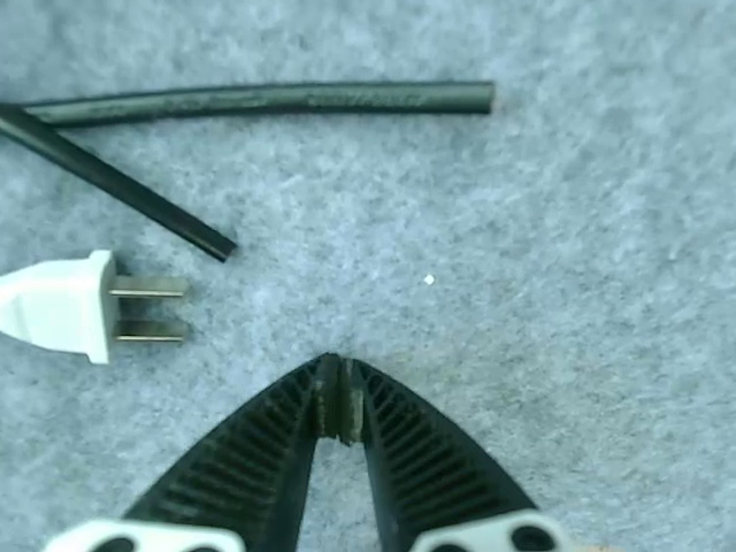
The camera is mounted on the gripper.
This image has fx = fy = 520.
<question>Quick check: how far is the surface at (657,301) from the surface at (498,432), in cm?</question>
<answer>Roughly 5.1 centimetres.</answer>
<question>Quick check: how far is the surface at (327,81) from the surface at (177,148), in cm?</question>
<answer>Roughly 3.2 centimetres.</answer>
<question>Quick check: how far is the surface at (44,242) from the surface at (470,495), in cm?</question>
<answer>Roughly 10.0 centimetres.</answer>
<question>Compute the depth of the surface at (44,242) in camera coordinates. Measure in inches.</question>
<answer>Roughly 4.4 inches.</answer>
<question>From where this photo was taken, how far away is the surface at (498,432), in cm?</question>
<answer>Roughly 13.6 centimetres.</answer>
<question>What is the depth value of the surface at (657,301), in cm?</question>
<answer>Roughly 11.9 centimetres.</answer>
